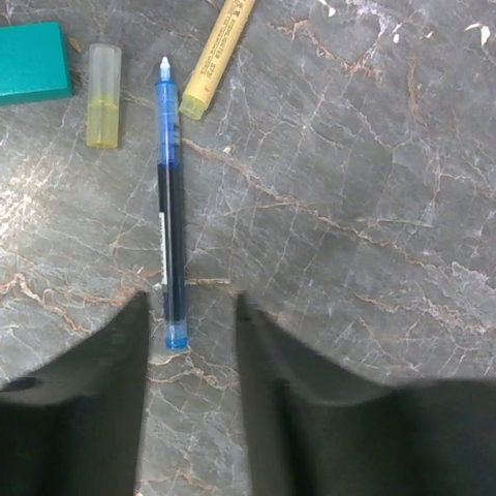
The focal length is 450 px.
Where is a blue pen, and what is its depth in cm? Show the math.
Pixel: (171, 180)
Endpoints: (165, 57), (176, 348)
Apparent size = sqrt((176 - 165)^2 + (348 - 57)^2) = 291 px
True size ≈ 11.9 cm
Distance from the camera = focal length * true size / apparent size = 450 * 11.9 / 291 = 18.4 cm
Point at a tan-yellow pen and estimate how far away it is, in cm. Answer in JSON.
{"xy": [210, 80], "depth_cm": 17.8}
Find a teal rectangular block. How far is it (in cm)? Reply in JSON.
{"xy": [0, 66], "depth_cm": 16.7}
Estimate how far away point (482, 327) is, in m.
0.21
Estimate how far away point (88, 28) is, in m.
0.18
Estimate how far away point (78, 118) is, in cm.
18.4
